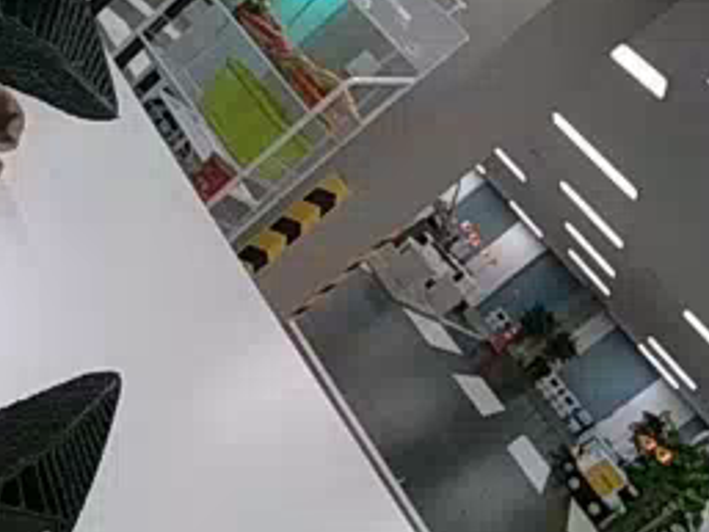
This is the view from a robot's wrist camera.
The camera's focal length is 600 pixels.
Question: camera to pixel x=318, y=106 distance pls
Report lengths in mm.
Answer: 1730

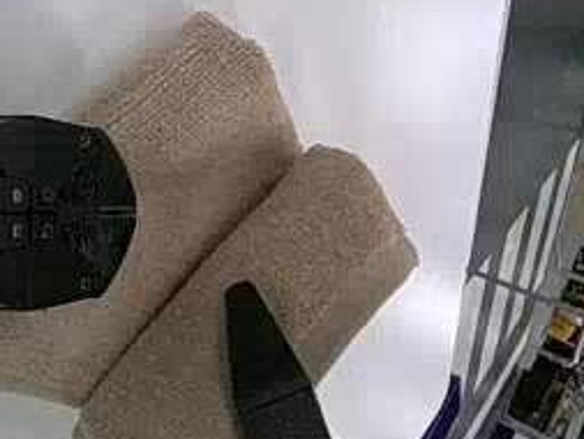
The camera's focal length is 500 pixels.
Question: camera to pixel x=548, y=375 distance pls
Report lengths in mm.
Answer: 8166

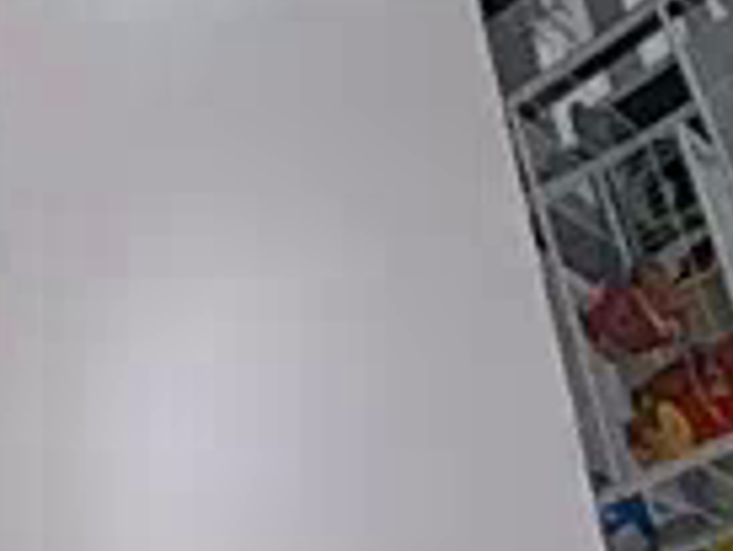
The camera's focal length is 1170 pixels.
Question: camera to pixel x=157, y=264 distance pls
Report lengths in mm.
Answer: 368

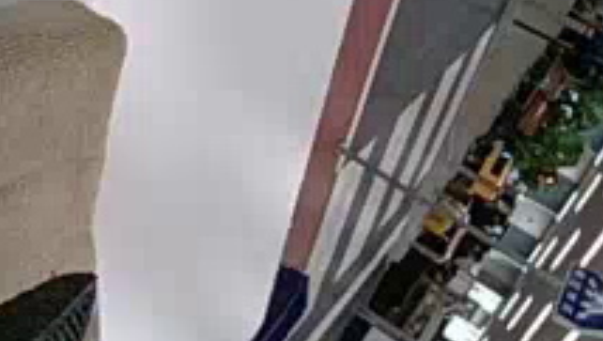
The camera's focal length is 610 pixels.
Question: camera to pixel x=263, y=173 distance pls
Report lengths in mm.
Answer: 648

